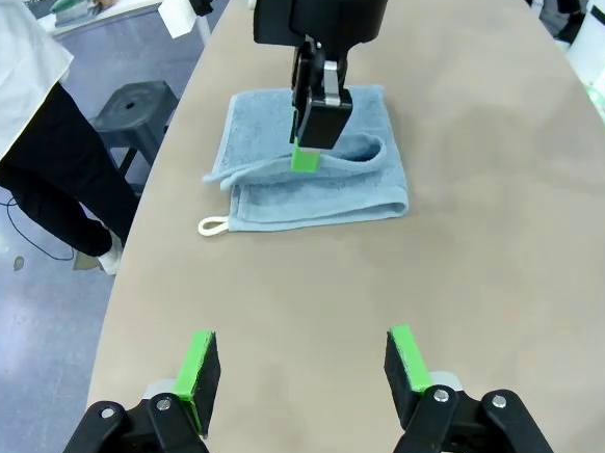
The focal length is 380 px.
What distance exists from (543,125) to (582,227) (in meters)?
0.150

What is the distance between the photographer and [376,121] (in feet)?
1.329

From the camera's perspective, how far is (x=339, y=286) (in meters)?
0.320

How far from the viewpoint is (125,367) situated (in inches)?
11.75

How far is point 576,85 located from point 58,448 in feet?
5.835

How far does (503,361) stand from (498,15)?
601 millimetres

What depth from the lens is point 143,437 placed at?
0.085 m

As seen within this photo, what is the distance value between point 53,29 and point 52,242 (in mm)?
1050

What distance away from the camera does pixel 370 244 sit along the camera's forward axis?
33.7cm

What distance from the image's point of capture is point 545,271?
0.303 meters

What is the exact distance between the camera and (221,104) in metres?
0.462

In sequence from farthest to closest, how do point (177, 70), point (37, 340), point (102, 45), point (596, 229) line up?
point (102, 45) > point (177, 70) > point (37, 340) > point (596, 229)

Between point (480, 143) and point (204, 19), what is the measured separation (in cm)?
101.5

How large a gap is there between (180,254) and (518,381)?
328 millimetres

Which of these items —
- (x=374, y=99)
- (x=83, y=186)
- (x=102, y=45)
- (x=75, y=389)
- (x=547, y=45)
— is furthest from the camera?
(x=102, y=45)

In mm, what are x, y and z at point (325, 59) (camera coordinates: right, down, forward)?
(16, -113, 239)

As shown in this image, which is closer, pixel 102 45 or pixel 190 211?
pixel 190 211

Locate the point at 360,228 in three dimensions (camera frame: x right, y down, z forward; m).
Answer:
(0.053, 0.001, 0.347)

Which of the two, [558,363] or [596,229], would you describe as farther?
[596,229]

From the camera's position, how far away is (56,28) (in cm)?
77.5

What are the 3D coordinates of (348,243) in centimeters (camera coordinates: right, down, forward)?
(4.2, 1.5, 34.0)

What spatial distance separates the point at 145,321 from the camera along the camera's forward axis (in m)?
0.320

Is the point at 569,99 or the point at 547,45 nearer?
the point at 569,99
